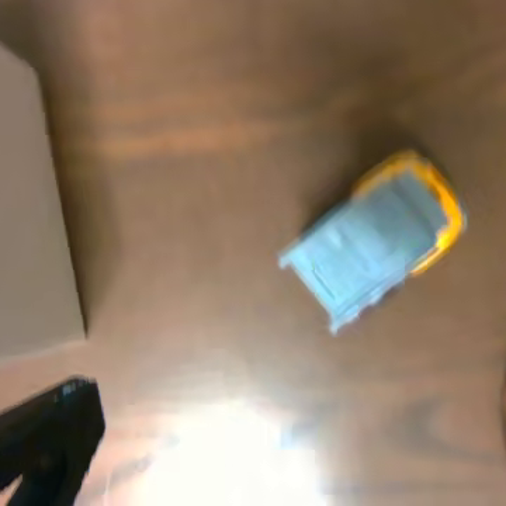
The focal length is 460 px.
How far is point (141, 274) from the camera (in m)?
0.299
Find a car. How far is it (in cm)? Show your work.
Position in the image: (374, 239)
Edge pixels: (347, 201), (405, 277)
Apparent size = sqrt((405 - 347)**2 + (277 - 201)**2) = 96 px
Real size ~ 4.7 cm
Depth = focal length * real size / apparent size = 460 * 4.7 / 96 = 22.5 cm
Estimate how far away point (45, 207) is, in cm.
28.8
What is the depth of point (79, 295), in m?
0.301
